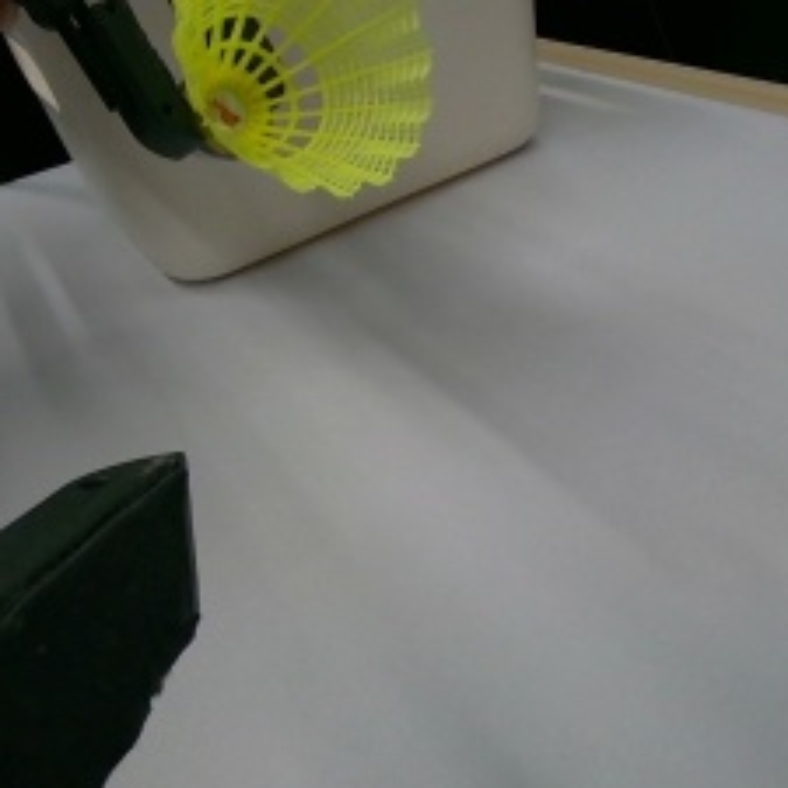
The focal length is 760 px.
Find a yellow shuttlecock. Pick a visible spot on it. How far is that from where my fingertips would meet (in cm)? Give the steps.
Where the fingertips would meet: at (549, 464), depth ≈ 11.2 cm
Yellow shuttlecock: at (302, 68), depth ≈ 19.2 cm
Forward = object depth - fingertip depth = 19.2 - 11.2 = 8.0 cm
Right of the fingertips ≈ -5.6 cm
Down from the fingertips ≈ -9.6 cm
Total distance = sqrt(forward^2 + right^2 + down^2) = sqrt(8.0^2 + (-5.6)^2 + (-9.6)^2) = 13.7 cm
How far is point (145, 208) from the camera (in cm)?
35.4
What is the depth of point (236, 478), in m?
0.27
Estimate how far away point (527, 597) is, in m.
0.22
